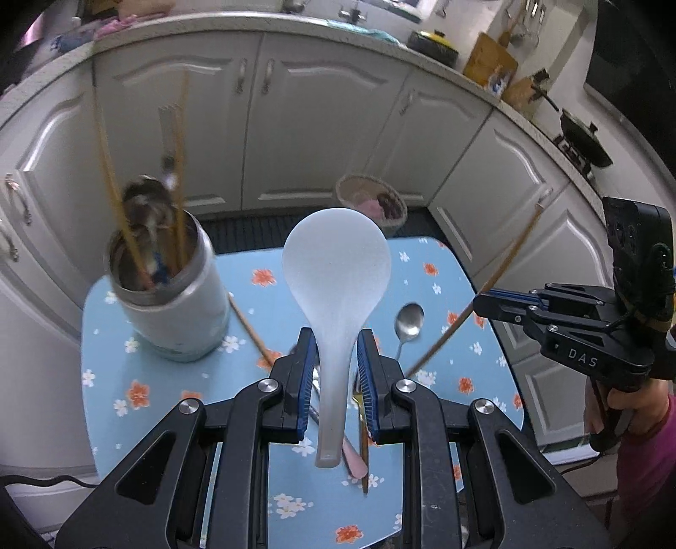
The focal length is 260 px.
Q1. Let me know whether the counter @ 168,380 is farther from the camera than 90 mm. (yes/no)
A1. Yes.

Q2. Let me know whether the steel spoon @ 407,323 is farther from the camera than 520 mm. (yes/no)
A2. No.

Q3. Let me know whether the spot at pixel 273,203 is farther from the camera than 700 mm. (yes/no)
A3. Yes.

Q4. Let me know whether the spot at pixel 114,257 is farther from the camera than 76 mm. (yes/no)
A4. Yes.

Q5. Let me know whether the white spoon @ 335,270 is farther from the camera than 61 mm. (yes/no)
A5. Yes.

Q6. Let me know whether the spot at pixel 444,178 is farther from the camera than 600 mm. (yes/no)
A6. Yes.

